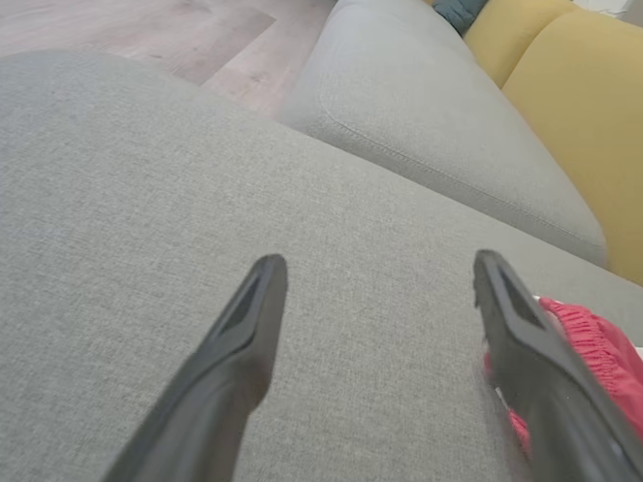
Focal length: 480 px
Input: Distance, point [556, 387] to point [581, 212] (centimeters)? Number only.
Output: 78.4
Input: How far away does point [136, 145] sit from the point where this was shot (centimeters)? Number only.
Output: 32.8
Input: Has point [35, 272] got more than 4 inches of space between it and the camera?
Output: yes
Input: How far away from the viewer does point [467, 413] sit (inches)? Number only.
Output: 9.8
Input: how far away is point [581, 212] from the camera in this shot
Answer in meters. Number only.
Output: 0.742
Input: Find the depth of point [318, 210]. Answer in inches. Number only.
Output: 13.6
